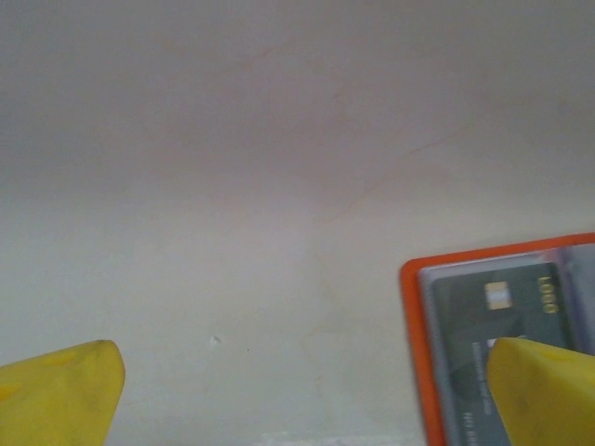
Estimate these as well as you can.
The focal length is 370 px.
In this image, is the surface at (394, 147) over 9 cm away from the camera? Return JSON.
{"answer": true}
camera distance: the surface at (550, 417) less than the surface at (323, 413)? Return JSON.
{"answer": true}
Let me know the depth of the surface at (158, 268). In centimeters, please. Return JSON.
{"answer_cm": 17.2}
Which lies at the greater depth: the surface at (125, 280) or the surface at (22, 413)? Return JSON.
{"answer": "surface at (125, 280)"}
